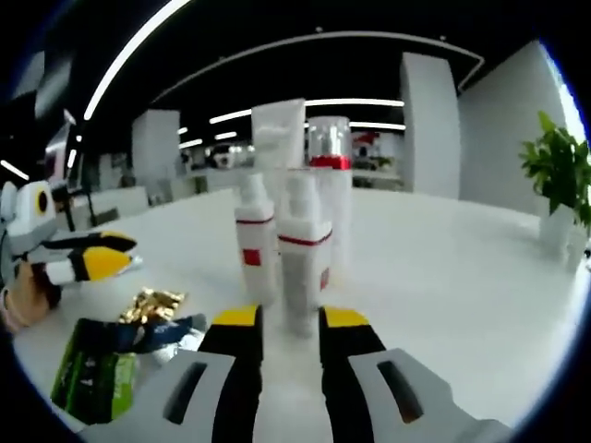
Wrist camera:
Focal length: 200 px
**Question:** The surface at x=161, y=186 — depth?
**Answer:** 3.24 meters.

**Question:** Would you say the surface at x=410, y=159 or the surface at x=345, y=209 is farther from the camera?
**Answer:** It's the surface at x=410, y=159.

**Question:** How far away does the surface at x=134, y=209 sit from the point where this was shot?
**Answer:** The depth is 1.54 meters.

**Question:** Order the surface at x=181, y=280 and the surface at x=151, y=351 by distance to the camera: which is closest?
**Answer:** It's the surface at x=151, y=351.

